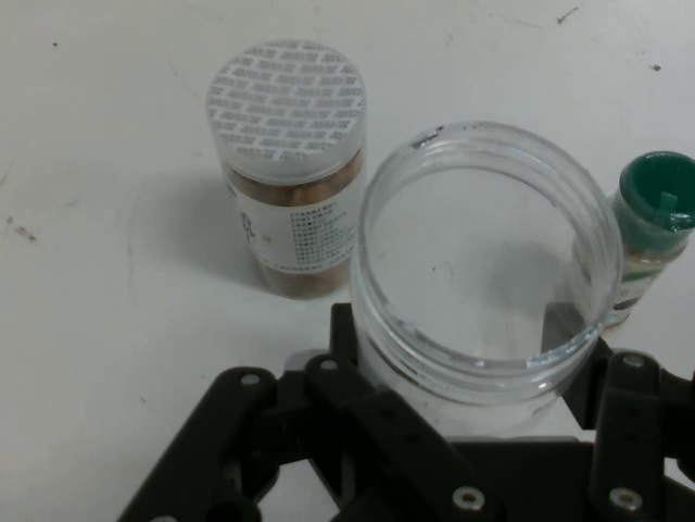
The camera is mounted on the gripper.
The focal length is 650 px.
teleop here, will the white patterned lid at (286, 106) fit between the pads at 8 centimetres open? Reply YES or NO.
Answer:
YES.
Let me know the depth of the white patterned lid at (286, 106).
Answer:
25.9 centimetres.
